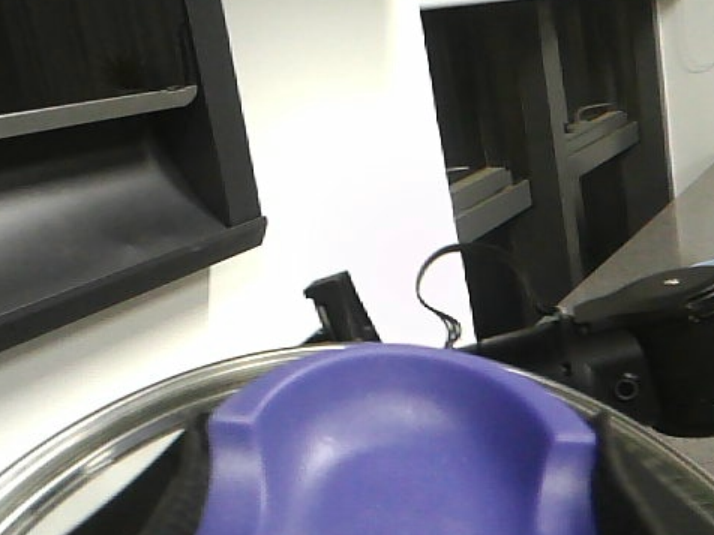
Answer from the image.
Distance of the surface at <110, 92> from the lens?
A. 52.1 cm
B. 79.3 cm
A. 52.1 cm
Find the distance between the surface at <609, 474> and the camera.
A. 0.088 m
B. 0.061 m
A. 0.088 m
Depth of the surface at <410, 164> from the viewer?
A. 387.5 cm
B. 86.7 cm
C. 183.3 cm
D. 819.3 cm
B. 86.7 cm
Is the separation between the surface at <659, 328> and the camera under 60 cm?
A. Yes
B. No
A. Yes
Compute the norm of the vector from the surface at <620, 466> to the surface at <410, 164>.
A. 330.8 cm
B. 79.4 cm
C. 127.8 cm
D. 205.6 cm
B. 79.4 cm
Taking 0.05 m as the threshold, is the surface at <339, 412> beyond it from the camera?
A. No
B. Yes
B. Yes
